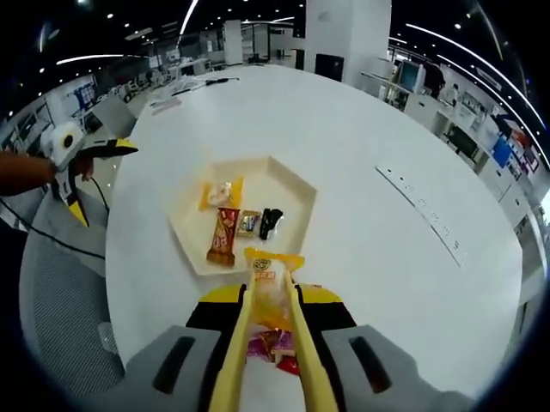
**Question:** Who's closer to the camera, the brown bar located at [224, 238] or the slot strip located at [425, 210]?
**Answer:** brown bar

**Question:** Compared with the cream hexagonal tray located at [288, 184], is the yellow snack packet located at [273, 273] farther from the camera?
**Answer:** No.

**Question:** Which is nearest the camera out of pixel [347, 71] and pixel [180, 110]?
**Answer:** pixel [180, 110]

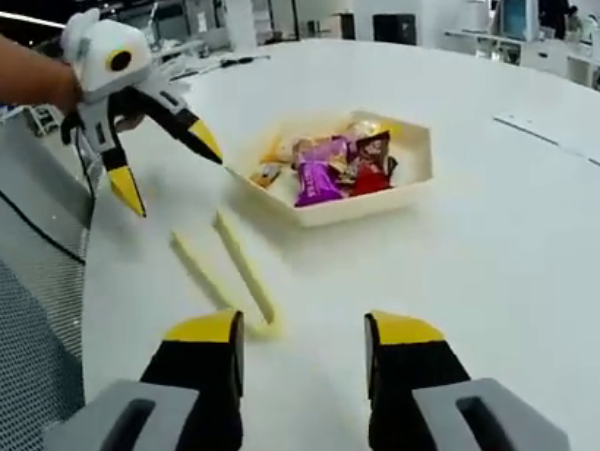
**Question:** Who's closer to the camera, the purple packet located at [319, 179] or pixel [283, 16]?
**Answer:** purple packet located at [319, 179]

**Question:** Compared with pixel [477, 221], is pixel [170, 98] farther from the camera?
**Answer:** Yes.

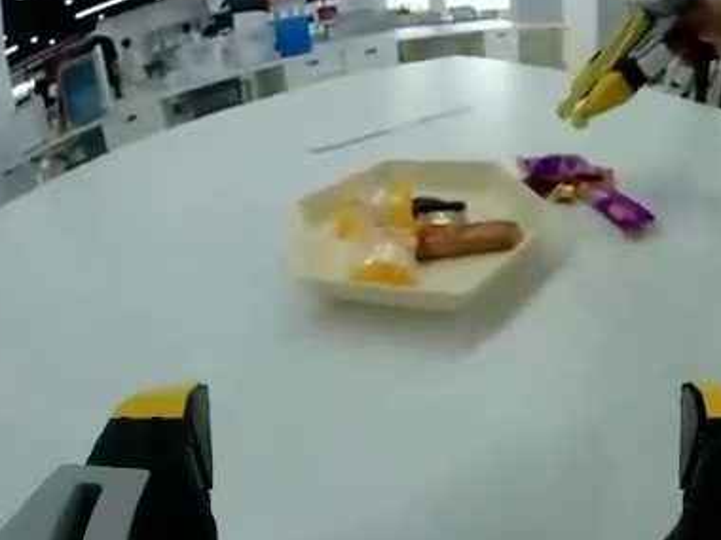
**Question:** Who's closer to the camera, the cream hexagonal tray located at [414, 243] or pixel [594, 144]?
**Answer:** cream hexagonal tray located at [414, 243]

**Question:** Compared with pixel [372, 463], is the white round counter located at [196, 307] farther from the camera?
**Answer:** Yes.

